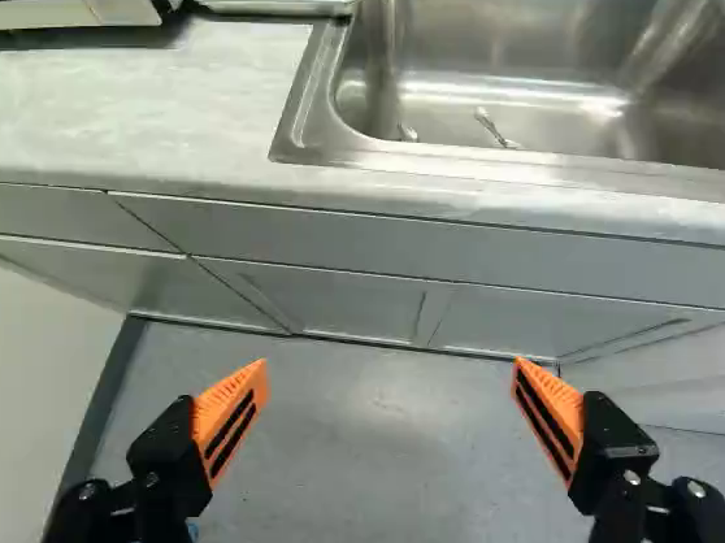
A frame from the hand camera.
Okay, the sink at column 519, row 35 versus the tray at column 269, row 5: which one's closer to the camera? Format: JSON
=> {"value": "tray"}
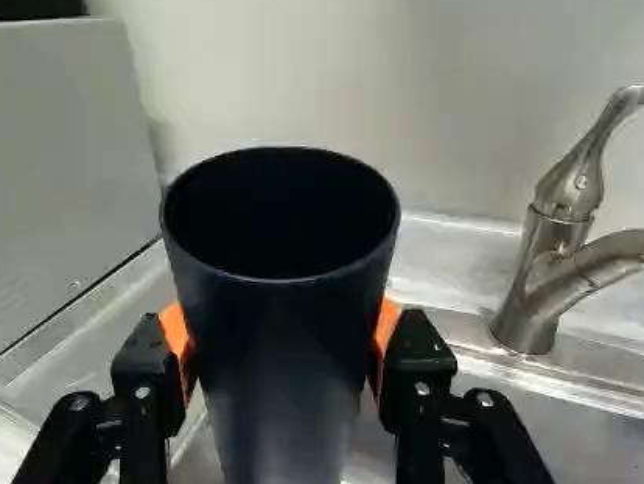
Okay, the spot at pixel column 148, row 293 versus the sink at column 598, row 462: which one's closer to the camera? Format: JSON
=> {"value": "sink at column 598, row 462"}
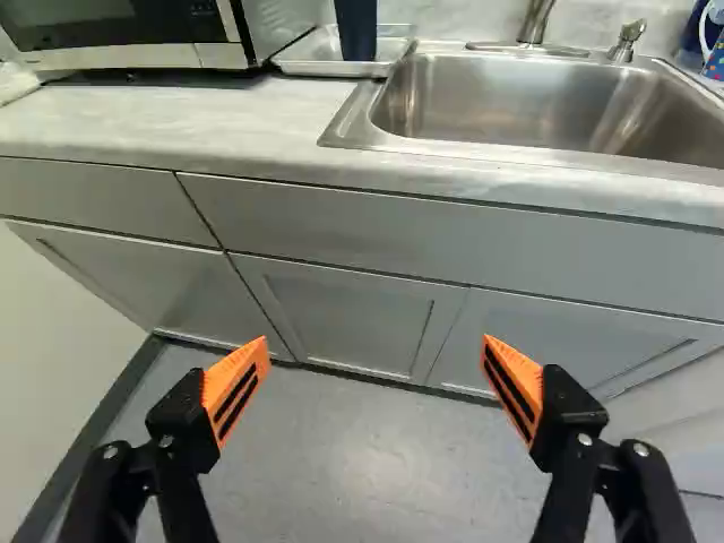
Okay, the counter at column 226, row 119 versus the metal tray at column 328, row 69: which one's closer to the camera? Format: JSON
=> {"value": "counter"}
